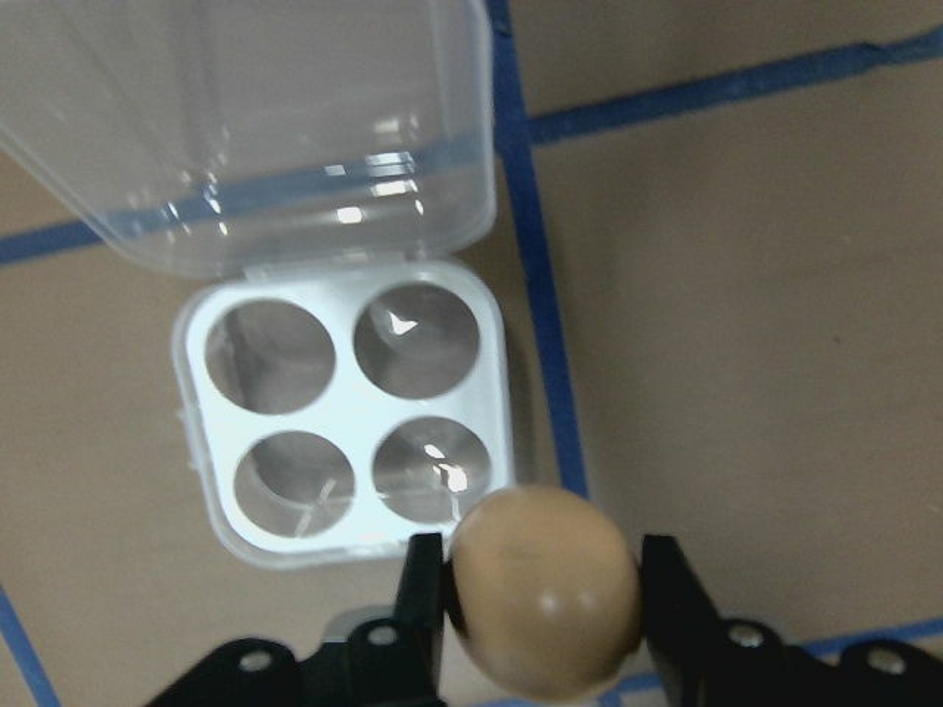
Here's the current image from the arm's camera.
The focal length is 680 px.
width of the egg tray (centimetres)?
10.3 cm

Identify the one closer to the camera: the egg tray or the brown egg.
the brown egg

